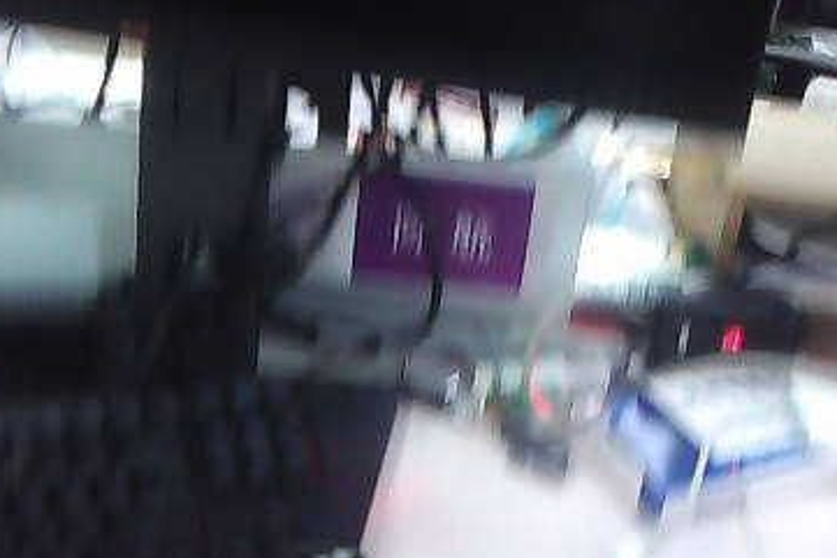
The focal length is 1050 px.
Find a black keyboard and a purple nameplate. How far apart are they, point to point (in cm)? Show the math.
Black keyboard: pixel (12, 526), depth: about 49.1 cm
Purple nameplate: pixel (483, 218), depth: about 65.7 cm
Difference across the image: about 26.2 cm
Depth difference = 65.7 - 49.1 = 16.6 cm
Total distance = sqrt(difference across the image^2 + depth difference^2) = sqrt(26.2^2 + 16.6^2) = 31.0 cm
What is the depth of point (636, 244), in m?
0.765
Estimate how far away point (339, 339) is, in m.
0.677
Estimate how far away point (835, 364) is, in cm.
72.4
